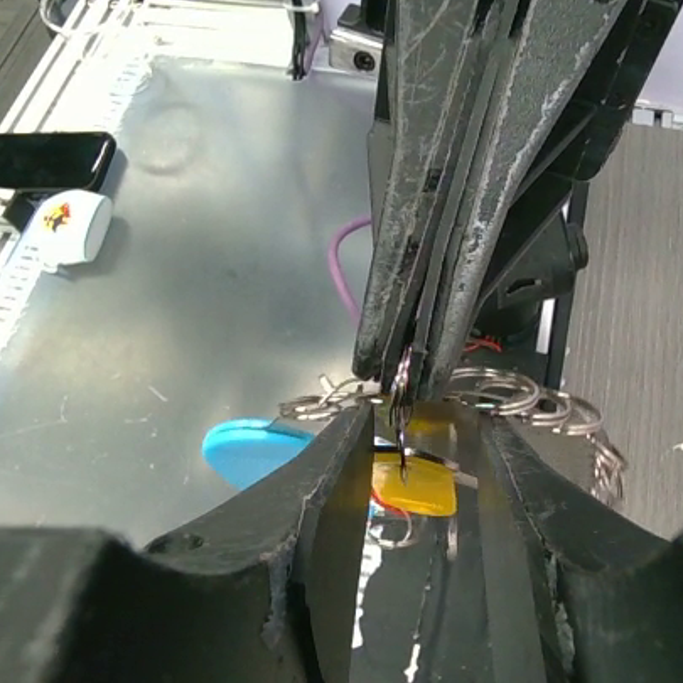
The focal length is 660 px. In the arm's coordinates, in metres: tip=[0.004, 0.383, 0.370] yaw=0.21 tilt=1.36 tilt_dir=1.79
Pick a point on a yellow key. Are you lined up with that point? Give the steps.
Yellow key: at (425, 493)
Spot straight below the gripper: (421, 427)
Offset right in the image ≈ 0.000 m
Offset up in the image ≈ -0.009 m
Image right, in the arm's axes = (cos(yaw), sin(yaw)) = (cos(0.21), sin(0.21)) = (0.978, 0.208)
Image up, in the arm's axes = (-sin(yaw), cos(yaw)) = (-0.208, 0.978)
Move = offset right × image right + offset up × image up = 0.000 × (0.978, 0.208) + (-0.009) × (-0.208, 0.978) = (0.002, -0.009) m
Goal = tip + move = (0.004, 0.383) + (0.002, -0.009) = (0.006, 0.374) m
Distance to move = √(0.002² + (-0.009)²) = 0.009 m
Lined up (within 0.02 m)? 0.009 < 0.02, so yes
